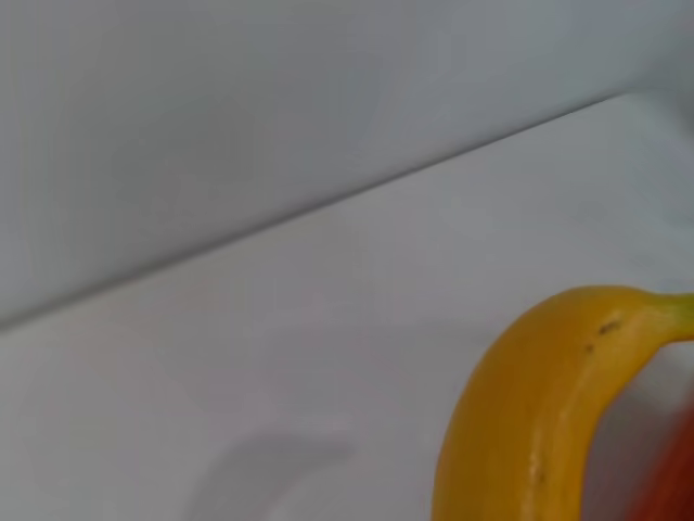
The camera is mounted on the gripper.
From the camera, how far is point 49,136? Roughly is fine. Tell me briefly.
15 inches or so.

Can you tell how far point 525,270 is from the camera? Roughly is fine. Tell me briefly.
The depth is 22 inches.

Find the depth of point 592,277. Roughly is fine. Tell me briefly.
Estimated at 23 inches.

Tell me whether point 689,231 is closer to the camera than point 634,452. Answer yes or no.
No.

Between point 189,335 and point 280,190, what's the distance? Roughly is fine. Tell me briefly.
Roughly 5 inches in a straight line.

